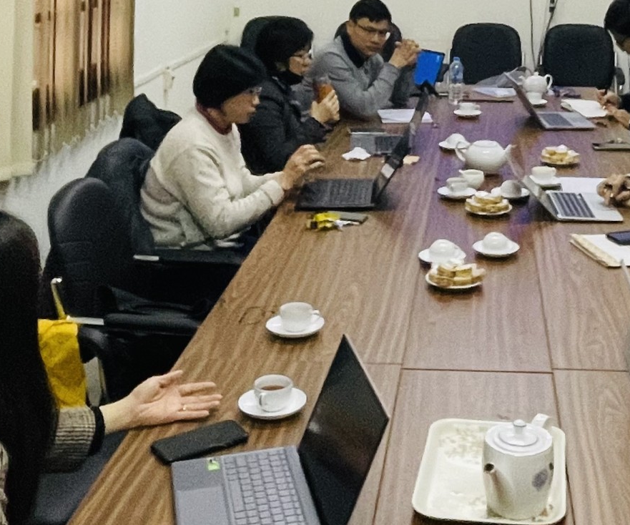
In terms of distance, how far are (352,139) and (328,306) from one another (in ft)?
6.88

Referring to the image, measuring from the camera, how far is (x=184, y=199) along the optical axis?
360cm

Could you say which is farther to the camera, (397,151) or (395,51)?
(395,51)

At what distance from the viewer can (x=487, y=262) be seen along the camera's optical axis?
302cm

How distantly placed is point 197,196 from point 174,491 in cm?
177

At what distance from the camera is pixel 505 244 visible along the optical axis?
3.06 m

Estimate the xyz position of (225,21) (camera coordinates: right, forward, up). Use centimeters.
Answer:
(-56, 749, 152)

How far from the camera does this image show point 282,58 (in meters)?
4.64

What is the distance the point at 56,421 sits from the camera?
1.75 m

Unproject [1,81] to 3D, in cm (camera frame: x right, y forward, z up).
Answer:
(-99, 389, 58)

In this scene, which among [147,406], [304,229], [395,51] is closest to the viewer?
[147,406]

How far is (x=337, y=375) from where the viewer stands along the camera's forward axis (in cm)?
184

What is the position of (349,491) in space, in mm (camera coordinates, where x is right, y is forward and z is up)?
(50, 1687, -318)

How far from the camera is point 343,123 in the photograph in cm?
511

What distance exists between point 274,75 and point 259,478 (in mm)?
3028

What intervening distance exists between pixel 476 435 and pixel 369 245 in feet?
4.18

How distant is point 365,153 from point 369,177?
0.37m

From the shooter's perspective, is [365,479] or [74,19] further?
[74,19]

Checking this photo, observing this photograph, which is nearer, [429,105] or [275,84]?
[275,84]

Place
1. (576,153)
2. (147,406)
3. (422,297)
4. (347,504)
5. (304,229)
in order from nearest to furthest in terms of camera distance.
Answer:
(347,504)
(147,406)
(422,297)
(304,229)
(576,153)

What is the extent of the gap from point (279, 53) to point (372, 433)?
3.12 m

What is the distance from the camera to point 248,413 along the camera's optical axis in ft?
6.85

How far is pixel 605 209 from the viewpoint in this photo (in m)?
3.50
